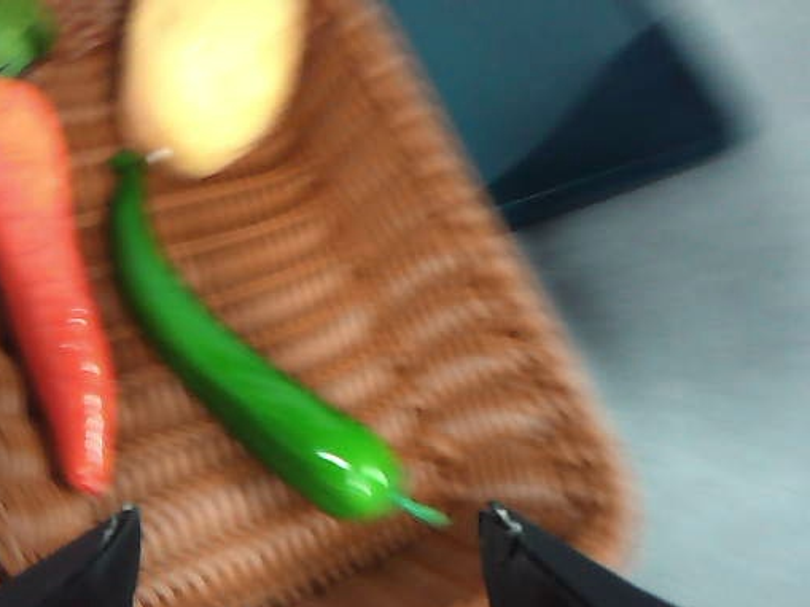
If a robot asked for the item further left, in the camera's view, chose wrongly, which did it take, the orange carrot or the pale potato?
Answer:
the pale potato
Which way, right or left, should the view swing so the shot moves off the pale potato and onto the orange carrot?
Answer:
left
